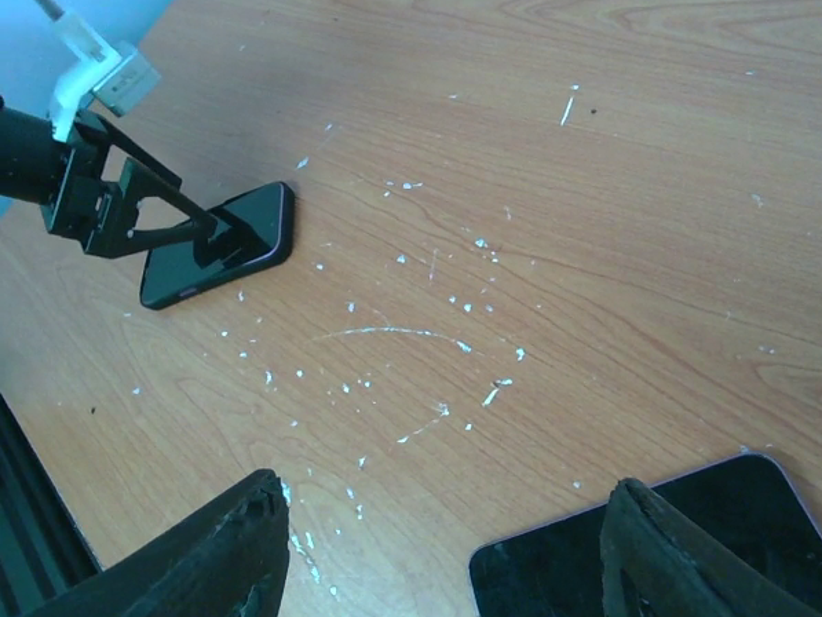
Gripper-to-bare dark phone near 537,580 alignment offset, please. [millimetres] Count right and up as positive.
[41, -147]
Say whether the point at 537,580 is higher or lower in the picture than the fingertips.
lower
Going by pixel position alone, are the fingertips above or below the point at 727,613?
above
